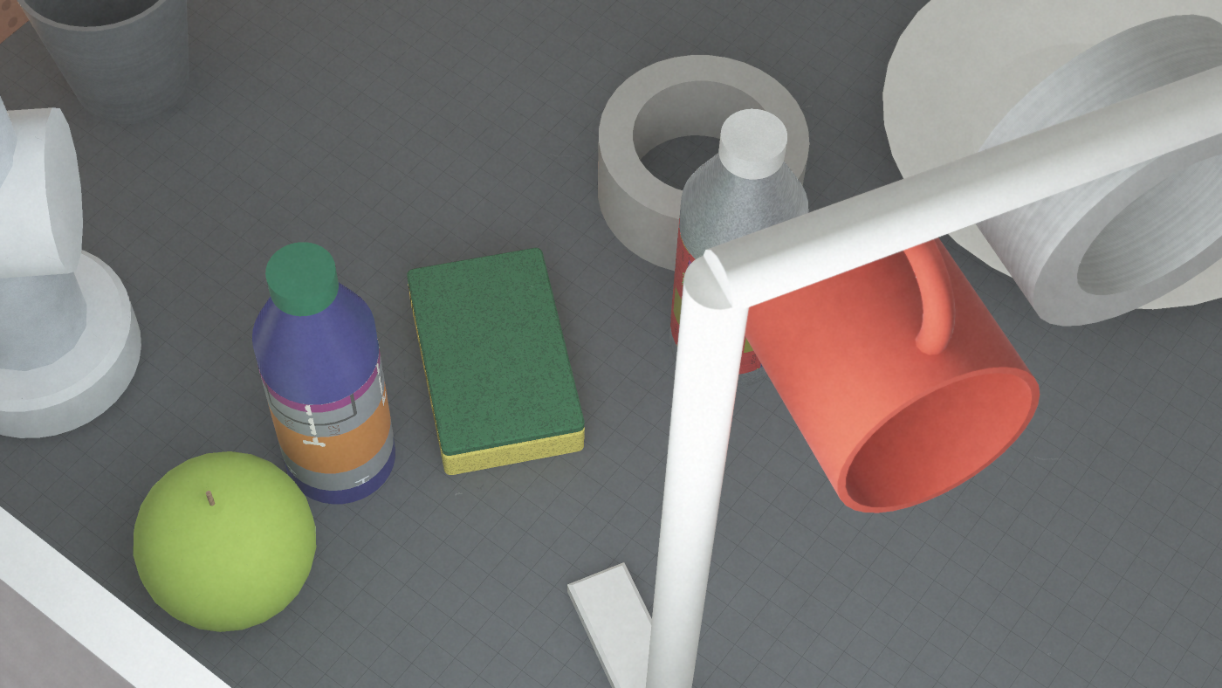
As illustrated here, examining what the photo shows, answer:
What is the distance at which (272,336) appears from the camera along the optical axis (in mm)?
837

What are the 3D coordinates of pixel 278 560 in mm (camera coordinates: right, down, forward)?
(-151, 98, 861)

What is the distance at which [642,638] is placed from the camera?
0.897 m

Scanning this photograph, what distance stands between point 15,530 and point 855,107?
56.7 centimetres

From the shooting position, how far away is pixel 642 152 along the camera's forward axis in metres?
1.057

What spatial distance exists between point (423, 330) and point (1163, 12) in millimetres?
478

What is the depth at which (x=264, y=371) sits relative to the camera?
85.3 cm

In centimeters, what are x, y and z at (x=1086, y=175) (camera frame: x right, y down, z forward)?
(14.7, -5.2, 58.8)

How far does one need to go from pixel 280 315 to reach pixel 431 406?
156 millimetres

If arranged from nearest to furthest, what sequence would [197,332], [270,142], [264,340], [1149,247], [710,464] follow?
1. [710,464]
2. [1149,247]
3. [264,340]
4. [197,332]
5. [270,142]

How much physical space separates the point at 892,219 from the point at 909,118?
501 millimetres

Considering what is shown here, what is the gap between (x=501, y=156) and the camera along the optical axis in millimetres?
1059

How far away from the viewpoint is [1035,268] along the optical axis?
65.4 centimetres

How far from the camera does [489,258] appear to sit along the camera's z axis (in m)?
0.990

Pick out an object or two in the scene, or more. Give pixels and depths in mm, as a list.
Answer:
- sponge (495,361): 957 mm

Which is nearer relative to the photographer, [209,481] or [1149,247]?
[1149,247]

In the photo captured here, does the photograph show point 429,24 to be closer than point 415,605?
No

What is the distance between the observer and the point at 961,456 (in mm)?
668
